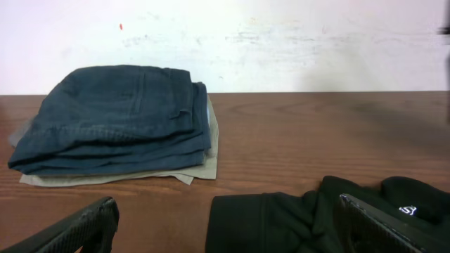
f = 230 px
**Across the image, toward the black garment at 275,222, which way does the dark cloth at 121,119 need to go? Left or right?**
Right

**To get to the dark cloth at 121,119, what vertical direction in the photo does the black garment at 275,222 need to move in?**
Up

